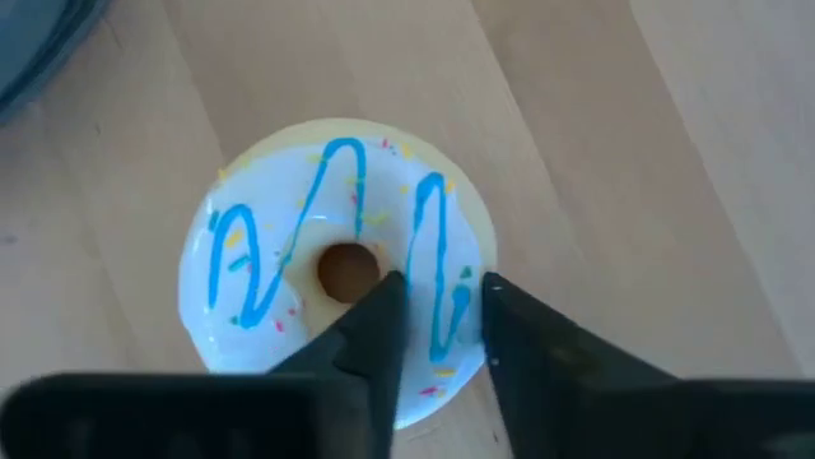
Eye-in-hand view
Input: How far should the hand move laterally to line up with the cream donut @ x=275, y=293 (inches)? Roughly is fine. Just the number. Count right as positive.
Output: -2
